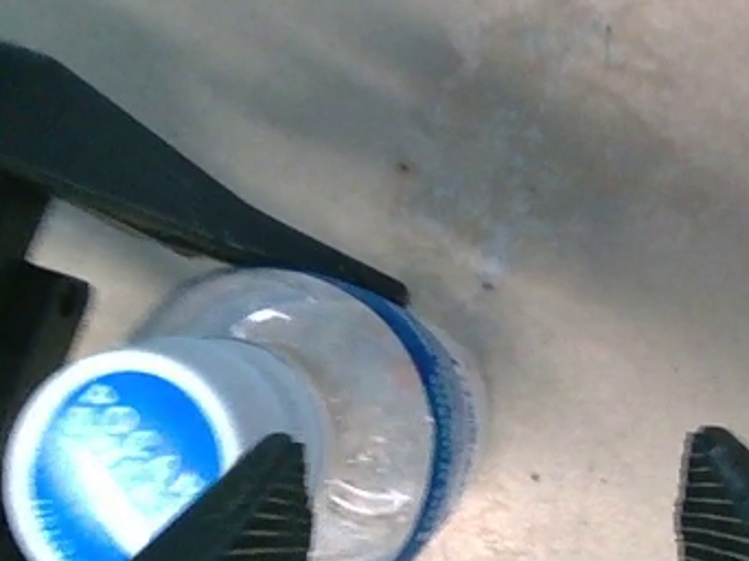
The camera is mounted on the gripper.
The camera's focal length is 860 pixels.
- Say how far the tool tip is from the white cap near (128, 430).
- 4.2 cm
